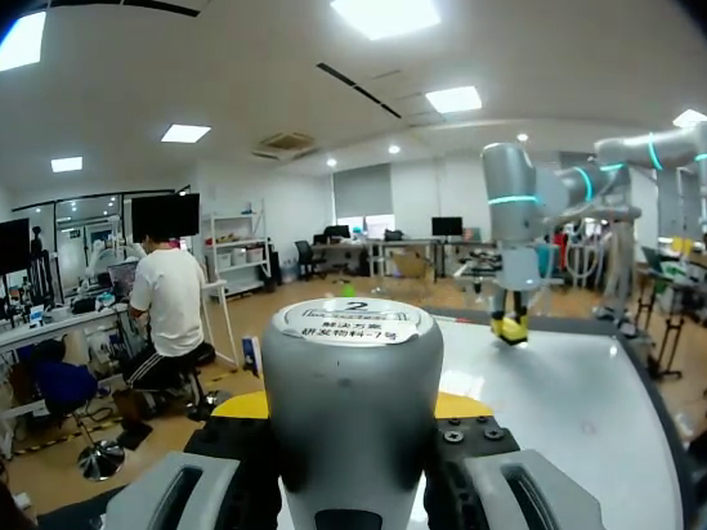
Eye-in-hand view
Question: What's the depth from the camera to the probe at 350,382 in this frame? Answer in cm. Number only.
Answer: 6.0

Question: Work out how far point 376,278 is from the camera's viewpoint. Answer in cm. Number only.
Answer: 520.0

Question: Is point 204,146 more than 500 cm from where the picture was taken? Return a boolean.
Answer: False

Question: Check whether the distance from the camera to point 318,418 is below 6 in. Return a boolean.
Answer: True

